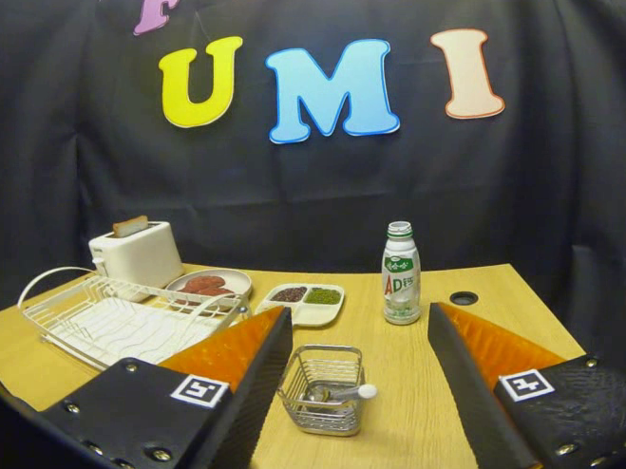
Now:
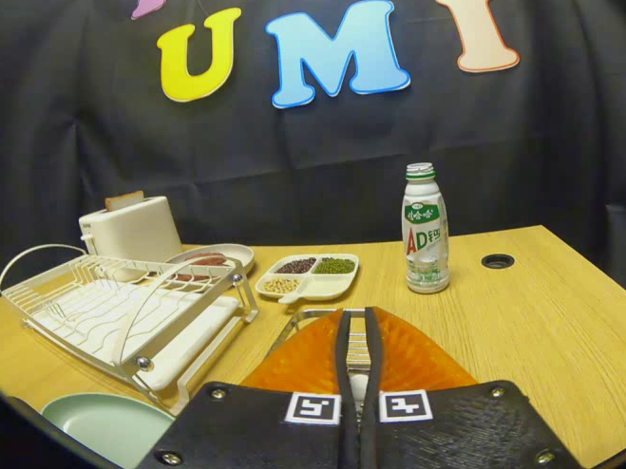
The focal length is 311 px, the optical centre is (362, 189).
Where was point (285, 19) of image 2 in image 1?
[285, 54]
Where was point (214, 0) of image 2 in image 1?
[216, 25]
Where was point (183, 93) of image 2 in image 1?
[184, 119]
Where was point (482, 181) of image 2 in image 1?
[458, 220]
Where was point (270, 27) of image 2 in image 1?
[270, 60]
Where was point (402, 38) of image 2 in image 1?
[395, 81]
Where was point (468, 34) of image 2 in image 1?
[459, 79]
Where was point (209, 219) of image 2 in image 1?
[207, 241]
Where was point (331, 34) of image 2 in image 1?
[328, 73]
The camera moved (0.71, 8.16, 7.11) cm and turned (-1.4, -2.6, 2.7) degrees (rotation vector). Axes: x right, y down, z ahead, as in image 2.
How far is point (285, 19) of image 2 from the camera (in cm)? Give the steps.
In image 1: (285, 54)
Lens distortion: too large to triangulate
Depth ≈ 70.2 cm
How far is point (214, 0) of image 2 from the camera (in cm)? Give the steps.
In image 1: (216, 25)
Lens distortion: too large to triangulate
Depth ≈ 70.7 cm
